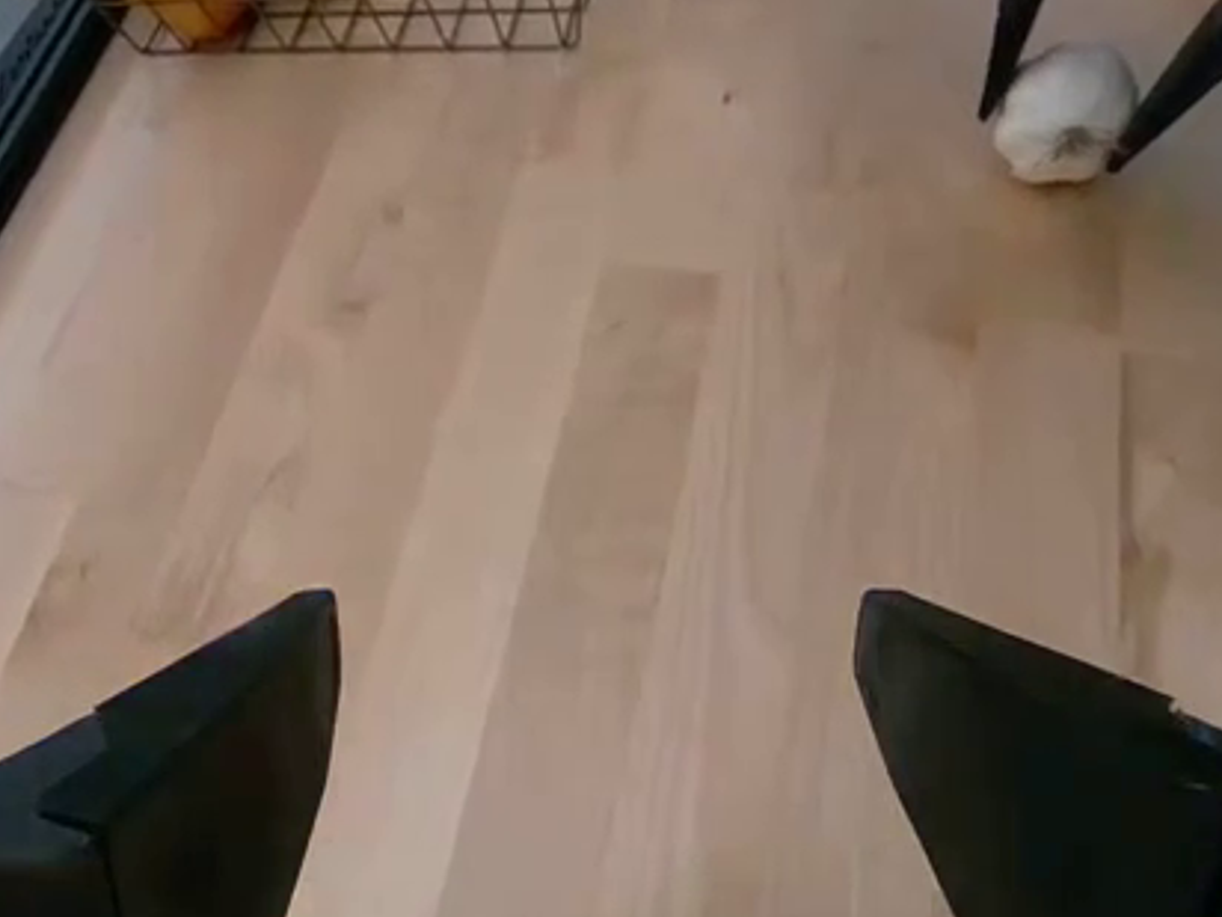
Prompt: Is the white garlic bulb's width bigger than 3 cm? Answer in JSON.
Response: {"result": true}

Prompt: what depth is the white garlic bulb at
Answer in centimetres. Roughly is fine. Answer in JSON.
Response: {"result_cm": 34}

